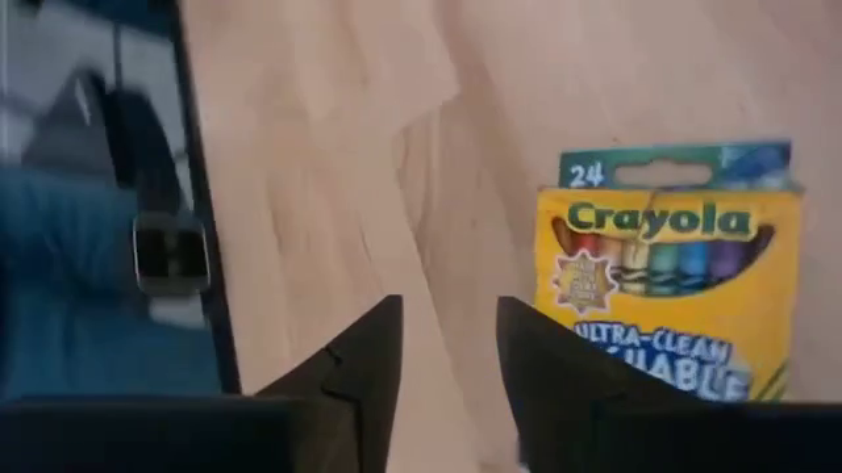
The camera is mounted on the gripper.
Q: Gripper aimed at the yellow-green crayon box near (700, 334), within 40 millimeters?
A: no
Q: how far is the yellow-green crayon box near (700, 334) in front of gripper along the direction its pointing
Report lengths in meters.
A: I'd say 0.011 meters.
